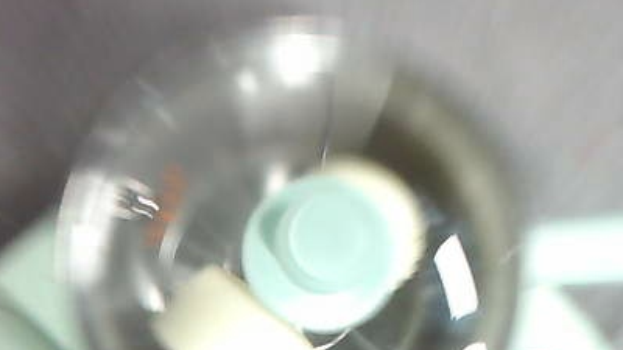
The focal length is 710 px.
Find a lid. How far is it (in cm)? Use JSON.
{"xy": [292, 229], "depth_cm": 19.6}
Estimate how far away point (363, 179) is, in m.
0.216
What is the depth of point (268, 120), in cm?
24.2
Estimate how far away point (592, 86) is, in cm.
43.9
